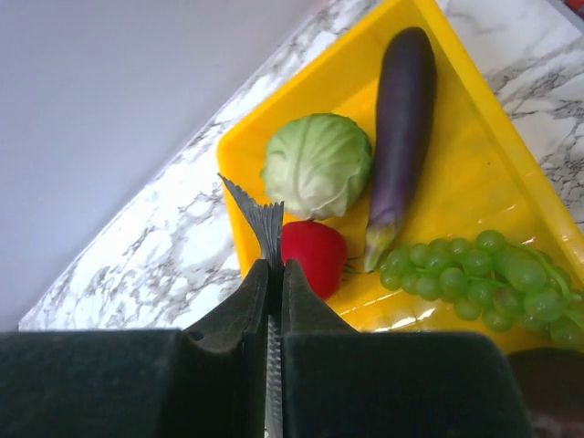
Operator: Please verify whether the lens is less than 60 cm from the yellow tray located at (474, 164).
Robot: Yes
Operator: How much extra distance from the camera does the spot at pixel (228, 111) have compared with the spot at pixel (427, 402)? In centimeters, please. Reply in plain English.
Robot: The range offset of the spot at pixel (228, 111) beyond the spot at pixel (427, 402) is 46.2 cm.
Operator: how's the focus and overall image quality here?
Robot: it's a little soft and grainy, but the main objects are still easy to make out.
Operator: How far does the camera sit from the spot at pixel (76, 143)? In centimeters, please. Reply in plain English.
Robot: The distance from the camera to the spot at pixel (76, 143) is 48.2 cm.
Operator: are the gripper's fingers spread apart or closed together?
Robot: closed together
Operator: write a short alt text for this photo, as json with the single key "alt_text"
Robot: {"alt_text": "a yellow bin on a marbled surface holding a cabbage, an eggplant, green grapes and a round red item, with a dark gripper in front"}
